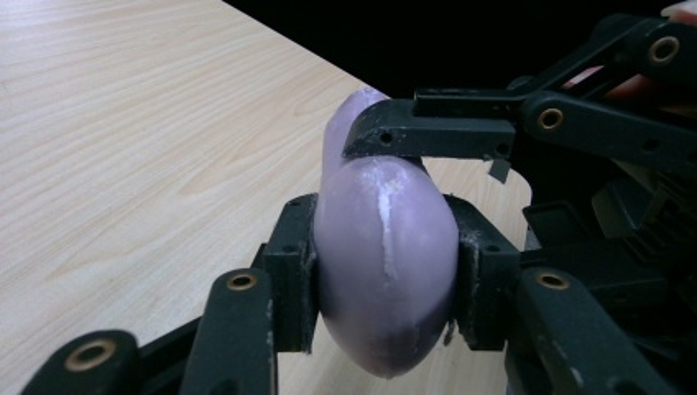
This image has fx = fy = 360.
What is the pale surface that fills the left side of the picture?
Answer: It is a light tabletop with a wood-grain pattern.
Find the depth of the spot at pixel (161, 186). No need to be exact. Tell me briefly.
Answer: Close to 26 centimetres.
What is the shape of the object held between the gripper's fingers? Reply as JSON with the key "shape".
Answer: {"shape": "rounded, like an egg"}
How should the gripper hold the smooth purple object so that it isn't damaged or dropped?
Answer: Gently but firmly, with even pressure.
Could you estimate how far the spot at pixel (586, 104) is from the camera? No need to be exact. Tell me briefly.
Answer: Looks like 8 centimetres.
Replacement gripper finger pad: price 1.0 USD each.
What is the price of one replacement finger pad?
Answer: 1.0 USD
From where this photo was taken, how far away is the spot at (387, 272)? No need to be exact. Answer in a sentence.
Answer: It's roughly 7 centimetres from the lens.
